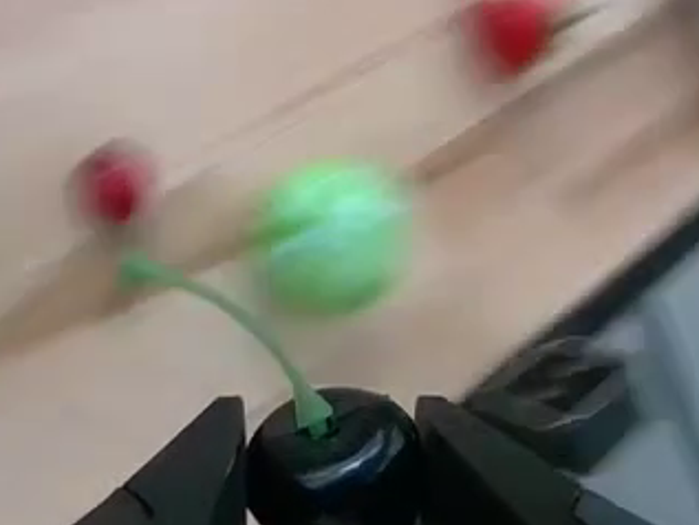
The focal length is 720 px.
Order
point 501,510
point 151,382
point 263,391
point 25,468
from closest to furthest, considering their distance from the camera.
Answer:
point 501,510
point 25,468
point 151,382
point 263,391

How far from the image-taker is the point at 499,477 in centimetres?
7.8

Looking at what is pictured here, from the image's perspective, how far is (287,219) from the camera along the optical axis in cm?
23.0

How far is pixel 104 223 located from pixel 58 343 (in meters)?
0.043

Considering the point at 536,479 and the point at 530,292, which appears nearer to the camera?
the point at 536,479

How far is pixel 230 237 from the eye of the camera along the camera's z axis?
0.261 meters

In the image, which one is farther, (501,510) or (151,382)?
(151,382)

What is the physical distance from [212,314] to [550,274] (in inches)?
6.57

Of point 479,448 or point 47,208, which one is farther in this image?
point 47,208

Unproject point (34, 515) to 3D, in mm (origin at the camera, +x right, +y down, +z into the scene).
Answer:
(-105, 84, 224)

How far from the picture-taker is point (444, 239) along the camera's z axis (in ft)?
1.021

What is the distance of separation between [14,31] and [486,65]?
19.3 cm

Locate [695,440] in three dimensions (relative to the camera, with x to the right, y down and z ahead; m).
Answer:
(0.639, 0.332, 1.372)

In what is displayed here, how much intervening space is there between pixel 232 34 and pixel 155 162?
56 mm

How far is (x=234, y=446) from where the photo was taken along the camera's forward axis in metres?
0.084

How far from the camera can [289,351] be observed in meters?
0.272

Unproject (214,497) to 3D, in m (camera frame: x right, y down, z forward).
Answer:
(-0.013, 0.023, 0.069)

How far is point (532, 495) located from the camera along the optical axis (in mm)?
74

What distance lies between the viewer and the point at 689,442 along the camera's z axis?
1.358 meters

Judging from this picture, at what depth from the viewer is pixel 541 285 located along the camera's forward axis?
0.340 meters

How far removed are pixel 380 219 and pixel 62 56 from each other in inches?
4.62

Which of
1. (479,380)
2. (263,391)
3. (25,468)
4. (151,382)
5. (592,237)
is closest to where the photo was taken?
(25,468)

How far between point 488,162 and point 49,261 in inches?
7.48
